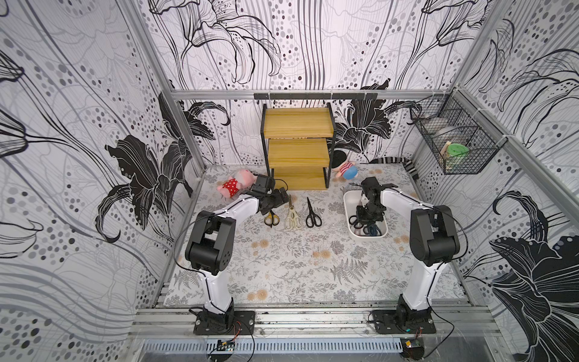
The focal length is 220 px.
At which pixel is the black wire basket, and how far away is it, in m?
(457, 134), 0.801 m
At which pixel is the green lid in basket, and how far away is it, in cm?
(453, 149), 81.0 cm
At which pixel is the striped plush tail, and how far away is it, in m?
(408, 163), 1.234 m
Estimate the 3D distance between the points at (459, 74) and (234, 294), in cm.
122.2
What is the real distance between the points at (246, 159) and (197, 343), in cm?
84.9
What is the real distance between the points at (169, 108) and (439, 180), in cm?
127.7
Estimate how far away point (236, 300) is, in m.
0.803
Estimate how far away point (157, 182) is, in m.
0.887
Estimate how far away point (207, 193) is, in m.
1.128
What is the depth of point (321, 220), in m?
1.011
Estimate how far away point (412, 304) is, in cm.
63.3
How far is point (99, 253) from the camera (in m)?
0.634
